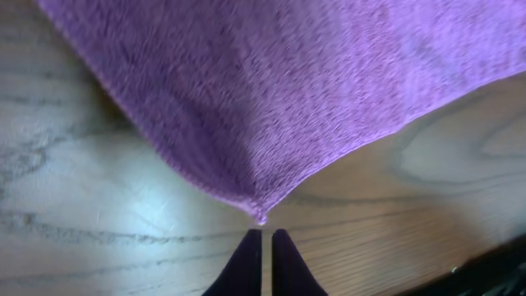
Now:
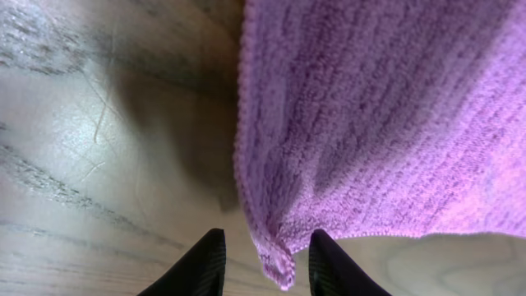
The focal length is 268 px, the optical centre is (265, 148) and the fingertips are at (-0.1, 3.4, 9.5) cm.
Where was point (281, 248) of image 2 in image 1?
[260, 206]
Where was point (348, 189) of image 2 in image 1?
[290, 128]
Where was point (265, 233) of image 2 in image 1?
[244, 198]
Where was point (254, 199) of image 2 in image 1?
[211, 177]
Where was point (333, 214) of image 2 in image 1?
[297, 153]
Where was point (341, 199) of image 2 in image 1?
[292, 138]
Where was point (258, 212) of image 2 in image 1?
[224, 184]
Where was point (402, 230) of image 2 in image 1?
[376, 133]
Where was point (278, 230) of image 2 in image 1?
[255, 189]
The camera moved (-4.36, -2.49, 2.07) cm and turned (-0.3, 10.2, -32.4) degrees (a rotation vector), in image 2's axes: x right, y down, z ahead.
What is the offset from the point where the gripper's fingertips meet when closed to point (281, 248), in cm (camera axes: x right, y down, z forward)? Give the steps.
Match in image 1: (260, 206)
Lens distortion: small
Corrected for the turn = (260, 206) rotated by (0.3, -10.2, 32.4) degrees = (183, 181)
Shift in x = 183 - 281 = -98 px
Pixels from centre = 183 - 265 = -82 px
Depth = (focal length × move right - pixels from centre × move ahead) / shift = (268 × (-4.36) - (-82) × 2.07) / (-98) = (-1168.48 - (-169.74)) / (-98) = -998.74 / (-98) = 10.2 cm
Right of the camera = (x - centre x) × depth / focal length = (281 - 265) × 10.2 / 268 = 0.6 cm
Down from the camera = (y - centre y) × depth / focal length = (248 - 148) × 10.2 / 268 = 3.8 cm
Offset = (right, down, depth) - fingertips = (0.6, 3.8, 10.2) - (-0.1, 3.4, 9.5) = (0.7, 0.4, 0.7) cm
If I closed now, would that point be between the fingertips? yes
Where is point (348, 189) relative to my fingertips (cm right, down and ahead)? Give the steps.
Match in image 1: (290, 128)
Lens distortion: small
Corrected for the turn = (290, 128) rotated by (0.3, -10.2, 32.4) degrees = (252, 130)
Shift in x = 252 - 348 = -96 px
Pixels from centre = 252 - 265 = -13 px
Depth = (focal length × move right - pixels from centre × move ahead) / shift = (268 × (-4.36) - (-13) × 2.07) / (-96) = (-1168.48 - (-26.91)) / (-96) = -1141.57 / (-96) = 11.9 cm
Right of the camera = (x - centre x) × depth / focal length = (348 - 265) × 11.9 / 268 = 3.7 cm
Down from the camera = (y - centre y) × depth / focal length = (189 - 148) × 11.9 / 268 = 1.8 cm
Offset = (right, down, depth) - fingertips = (3.7, 1.8, 11.9) - (-0.1, 3.4, 9.5) = (3.8, -1.6, 2.4) cm
If I closed now, would that point be between the fingertips? no
